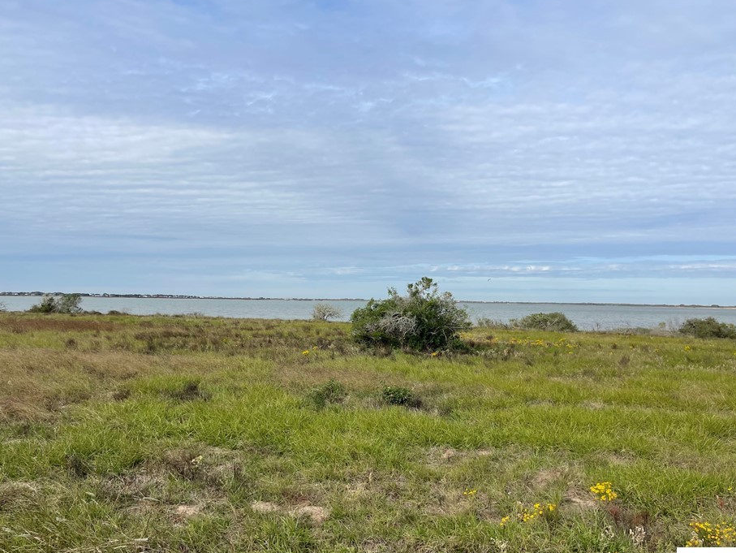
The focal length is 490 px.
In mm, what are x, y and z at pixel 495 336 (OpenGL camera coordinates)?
(6779, -3220, -25967)

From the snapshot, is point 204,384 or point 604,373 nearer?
point 204,384

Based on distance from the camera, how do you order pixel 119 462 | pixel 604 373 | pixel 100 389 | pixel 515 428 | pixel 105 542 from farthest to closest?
pixel 604 373, pixel 100 389, pixel 515 428, pixel 119 462, pixel 105 542

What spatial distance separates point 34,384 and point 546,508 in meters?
9.21

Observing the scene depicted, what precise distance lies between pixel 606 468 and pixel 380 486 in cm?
259

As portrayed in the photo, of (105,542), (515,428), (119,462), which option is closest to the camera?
(105,542)

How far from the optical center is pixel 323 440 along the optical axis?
21.4 feet

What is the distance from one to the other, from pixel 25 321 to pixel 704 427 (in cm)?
2965

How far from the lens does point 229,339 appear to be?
2057 cm

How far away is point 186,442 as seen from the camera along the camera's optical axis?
6.66 meters

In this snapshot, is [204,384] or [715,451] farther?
[204,384]

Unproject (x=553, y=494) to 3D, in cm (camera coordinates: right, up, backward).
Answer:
(185, -218, -485)

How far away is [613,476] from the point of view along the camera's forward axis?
523cm

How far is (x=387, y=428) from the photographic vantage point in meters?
7.09

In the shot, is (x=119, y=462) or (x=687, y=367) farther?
(x=687, y=367)

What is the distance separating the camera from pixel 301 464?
5.92 m

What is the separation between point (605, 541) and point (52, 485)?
17.7 ft

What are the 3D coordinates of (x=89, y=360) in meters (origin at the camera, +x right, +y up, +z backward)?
(-6.69, -2.03, -12.08)

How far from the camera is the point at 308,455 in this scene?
6.08 meters

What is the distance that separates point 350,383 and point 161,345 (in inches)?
385

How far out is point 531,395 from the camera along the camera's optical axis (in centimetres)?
933

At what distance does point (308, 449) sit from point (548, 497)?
9.67 ft

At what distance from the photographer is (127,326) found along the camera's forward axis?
26243 millimetres
